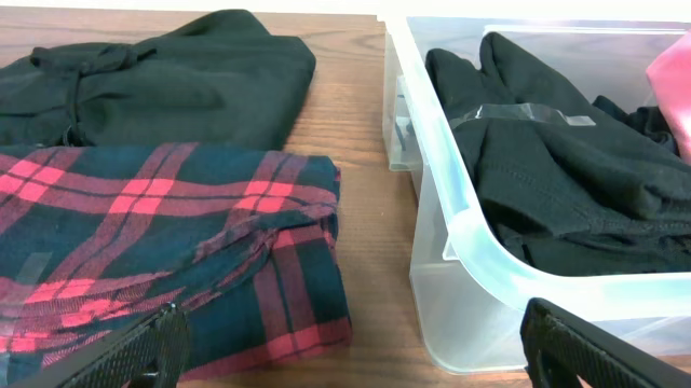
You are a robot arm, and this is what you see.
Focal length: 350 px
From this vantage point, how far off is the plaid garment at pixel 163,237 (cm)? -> 20.4 cm.
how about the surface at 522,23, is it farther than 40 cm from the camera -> No.
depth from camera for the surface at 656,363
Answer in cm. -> 6.0 cm.
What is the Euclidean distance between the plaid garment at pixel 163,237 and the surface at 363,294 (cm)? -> 13.0 cm.
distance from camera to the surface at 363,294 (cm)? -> 23.8 cm.
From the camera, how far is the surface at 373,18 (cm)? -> 54.3 cm.
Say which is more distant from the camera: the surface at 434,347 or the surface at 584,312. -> The surface at 434,347.
